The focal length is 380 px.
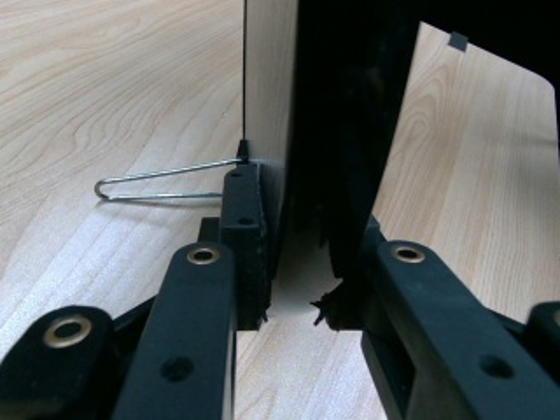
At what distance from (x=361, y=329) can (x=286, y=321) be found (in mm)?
82

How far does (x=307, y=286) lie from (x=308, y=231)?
0.056 ft

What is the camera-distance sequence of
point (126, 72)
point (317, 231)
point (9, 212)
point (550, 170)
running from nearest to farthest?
1. point (317, 231)
2. point (9, 212)
3. point (126, 72)
4. point (550, 170)

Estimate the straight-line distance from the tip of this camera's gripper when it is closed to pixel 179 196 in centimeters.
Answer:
10.2

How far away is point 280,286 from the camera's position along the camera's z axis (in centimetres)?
8.5

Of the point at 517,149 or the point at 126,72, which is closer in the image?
the point at 126,72

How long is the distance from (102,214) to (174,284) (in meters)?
0.128

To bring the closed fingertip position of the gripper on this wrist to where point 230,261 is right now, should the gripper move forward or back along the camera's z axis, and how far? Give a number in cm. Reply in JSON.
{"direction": "back", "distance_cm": 3.3}

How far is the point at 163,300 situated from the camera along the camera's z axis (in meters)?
0.064

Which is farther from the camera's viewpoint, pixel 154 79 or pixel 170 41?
pixel 170 41

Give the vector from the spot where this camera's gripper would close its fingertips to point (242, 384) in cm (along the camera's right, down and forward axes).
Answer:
(-1.2, 7.2, 3.9)

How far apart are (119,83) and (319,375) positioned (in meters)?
0.214

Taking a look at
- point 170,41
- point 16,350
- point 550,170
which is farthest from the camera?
point 550,170

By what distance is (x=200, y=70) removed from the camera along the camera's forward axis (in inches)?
10.98

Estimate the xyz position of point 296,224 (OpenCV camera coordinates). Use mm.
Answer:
(3, 3, 73)

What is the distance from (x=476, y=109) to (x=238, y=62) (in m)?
0.221

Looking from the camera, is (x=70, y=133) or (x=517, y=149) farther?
(x=517, y=149)

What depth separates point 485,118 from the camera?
1.148 ft

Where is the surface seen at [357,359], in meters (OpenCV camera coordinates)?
(0.033, 0.065, 0.166)

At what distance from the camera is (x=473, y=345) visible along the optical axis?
0.185 feet

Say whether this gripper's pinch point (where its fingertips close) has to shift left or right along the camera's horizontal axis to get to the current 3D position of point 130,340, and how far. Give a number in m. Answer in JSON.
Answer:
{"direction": "left", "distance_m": 0.025}

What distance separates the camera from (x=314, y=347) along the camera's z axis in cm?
16.5

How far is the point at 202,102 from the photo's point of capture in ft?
0.835

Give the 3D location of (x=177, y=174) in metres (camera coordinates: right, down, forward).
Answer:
(-0.057, -0.020, 0.207)

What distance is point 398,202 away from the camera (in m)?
0.242

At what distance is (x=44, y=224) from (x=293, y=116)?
15.3 cm

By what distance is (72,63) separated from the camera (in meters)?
0.244
